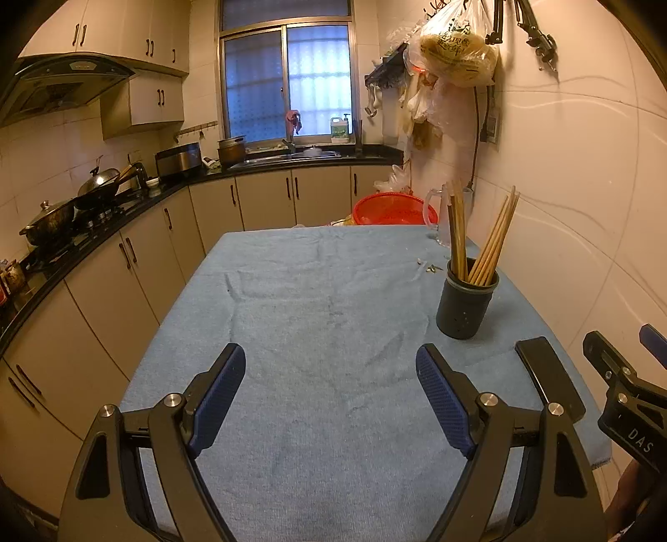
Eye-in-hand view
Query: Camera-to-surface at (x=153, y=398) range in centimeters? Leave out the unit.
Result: 25.8
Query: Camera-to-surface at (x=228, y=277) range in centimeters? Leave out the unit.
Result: 50.5
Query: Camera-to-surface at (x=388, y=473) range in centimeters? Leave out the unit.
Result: 19.5
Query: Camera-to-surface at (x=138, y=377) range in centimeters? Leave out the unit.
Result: 28.1
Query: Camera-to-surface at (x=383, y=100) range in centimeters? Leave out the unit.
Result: 150.9
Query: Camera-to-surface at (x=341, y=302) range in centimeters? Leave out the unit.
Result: 43.2
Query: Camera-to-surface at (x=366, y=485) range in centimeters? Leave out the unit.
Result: 18.7
